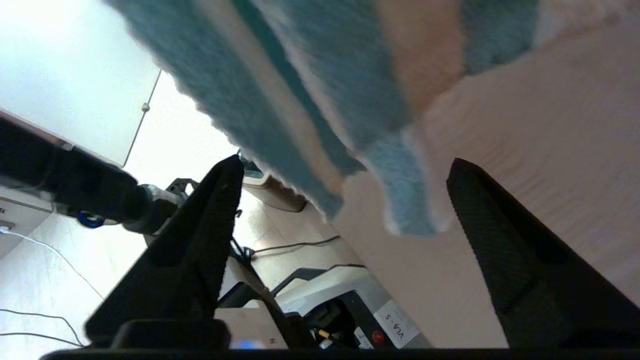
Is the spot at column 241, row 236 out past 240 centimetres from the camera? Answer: no
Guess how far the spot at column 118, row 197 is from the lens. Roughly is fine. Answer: ~48 centimetres
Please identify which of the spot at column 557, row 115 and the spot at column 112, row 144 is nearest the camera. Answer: the spot at column 557, row 115
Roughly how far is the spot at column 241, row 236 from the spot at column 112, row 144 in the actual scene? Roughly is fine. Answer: ~121 centimetres
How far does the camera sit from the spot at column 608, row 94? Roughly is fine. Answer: ~32 centimetres
